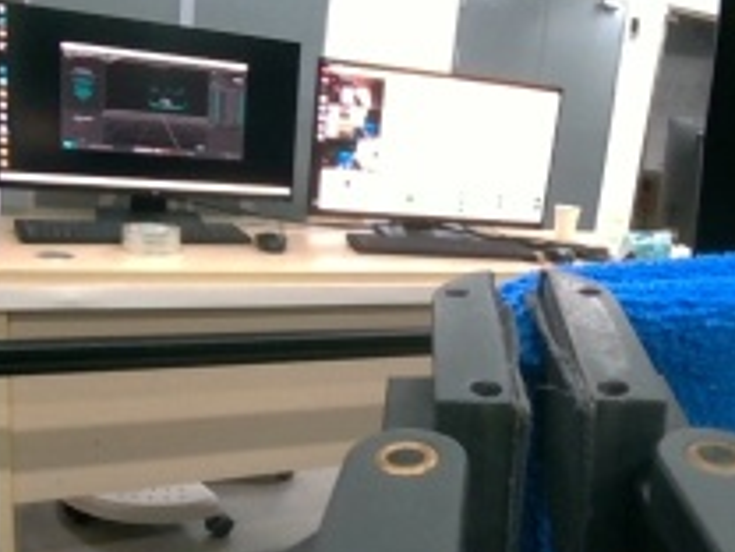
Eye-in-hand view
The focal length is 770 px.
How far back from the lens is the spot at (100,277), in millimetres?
1299
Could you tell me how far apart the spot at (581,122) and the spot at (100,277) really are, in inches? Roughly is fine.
198
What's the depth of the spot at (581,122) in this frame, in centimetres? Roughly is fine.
574
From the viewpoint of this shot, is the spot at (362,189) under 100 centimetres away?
No.
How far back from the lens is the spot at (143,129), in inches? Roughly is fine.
65
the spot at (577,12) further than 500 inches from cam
No.
